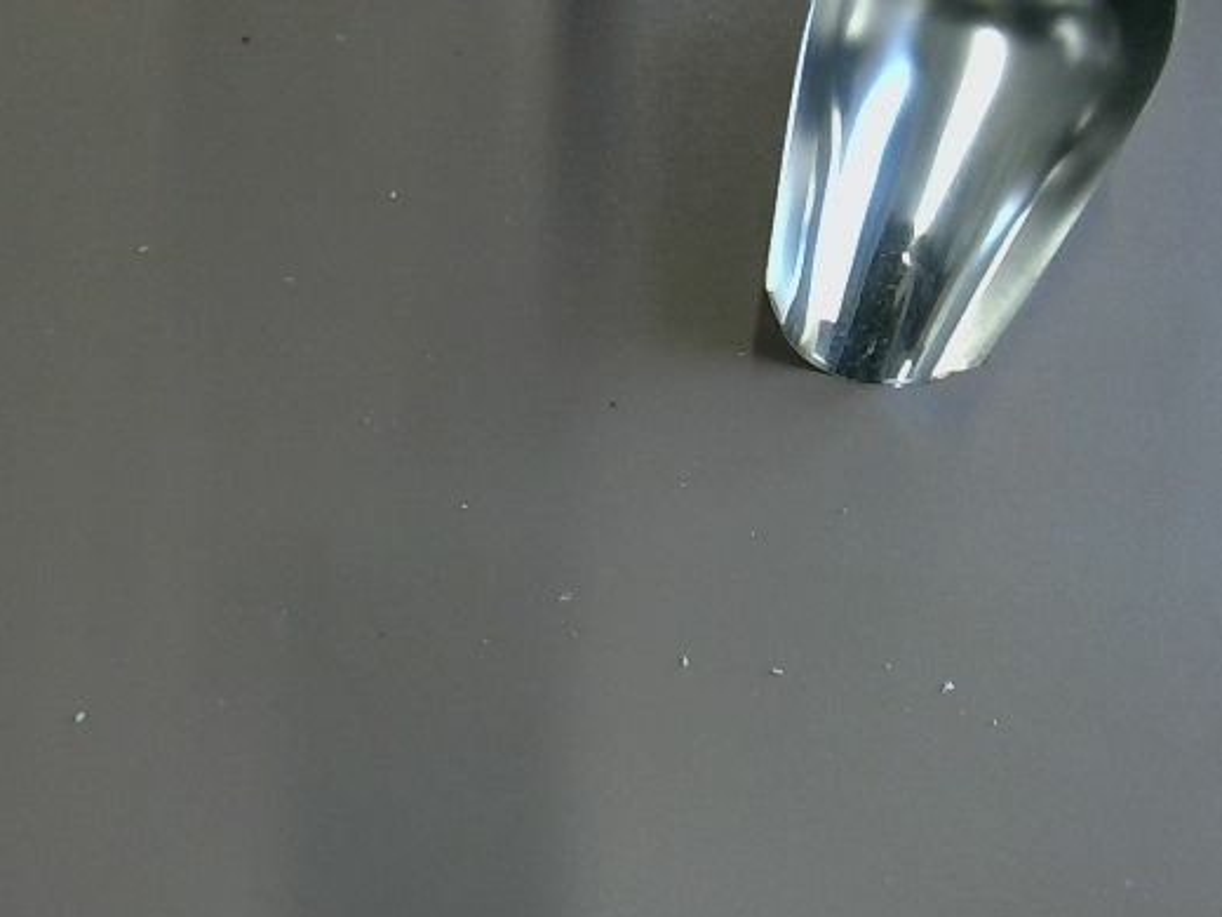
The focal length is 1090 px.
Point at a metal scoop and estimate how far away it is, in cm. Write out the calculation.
Position in the image: (962, 165)
Endpoints: (783, 155), (1087, 201)
Apparent size = √((1087 - 783)² + (201 - 155)²) = 307 px
Physical size ≈ 8.8 cm
Distance from the camera = focal length · physical size / apparent size = 1090 · 8.8 / 307 = 31.2 cm
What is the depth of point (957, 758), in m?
0.336
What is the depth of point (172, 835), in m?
0.354
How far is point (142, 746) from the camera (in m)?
0.354
